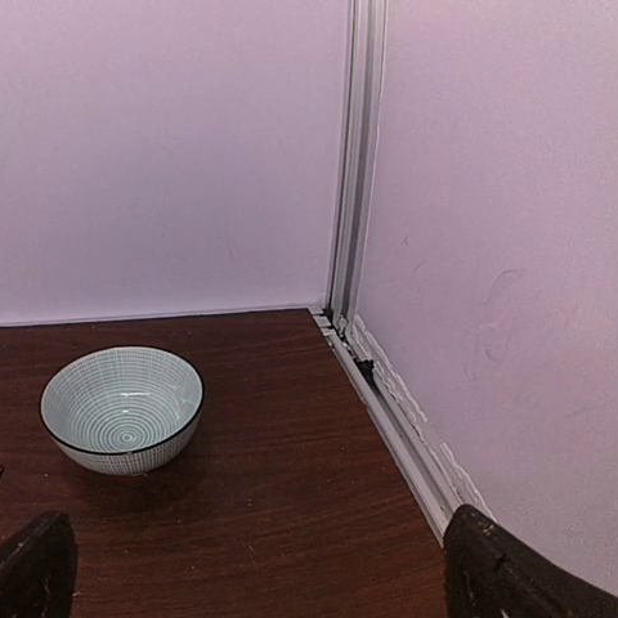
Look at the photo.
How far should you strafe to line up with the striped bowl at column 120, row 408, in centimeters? I'd say 10.0 centimeters left.
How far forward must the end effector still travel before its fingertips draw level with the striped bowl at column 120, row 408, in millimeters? The striped bowl at column 120, row 408: 191 millimeters.
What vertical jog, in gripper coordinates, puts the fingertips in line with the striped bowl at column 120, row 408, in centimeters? It's 10.7 centimeters down.
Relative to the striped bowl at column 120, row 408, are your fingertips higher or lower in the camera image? In the camera image, the fingertips appear lower than the striped bowl at column 120, row 408.
